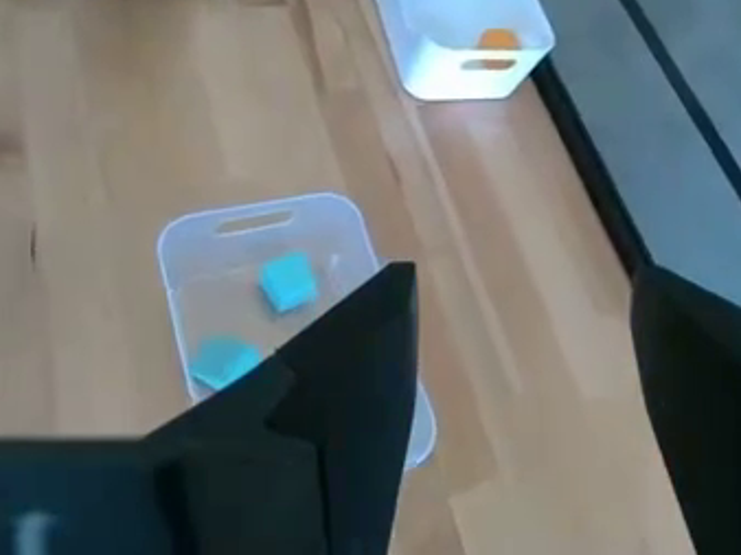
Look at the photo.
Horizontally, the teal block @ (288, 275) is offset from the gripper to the left.
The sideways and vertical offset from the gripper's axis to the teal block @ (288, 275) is 132 mm to the left and 186 mm down.
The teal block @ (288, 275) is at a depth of 522 mm.
